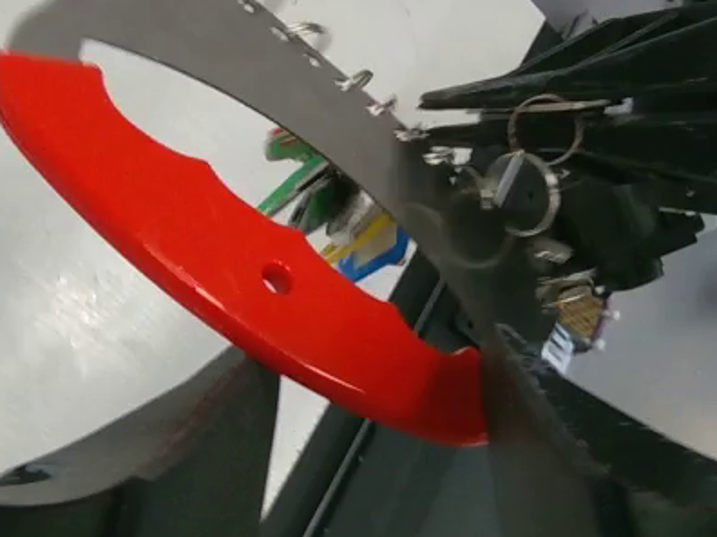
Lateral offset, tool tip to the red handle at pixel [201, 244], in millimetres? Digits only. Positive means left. 29
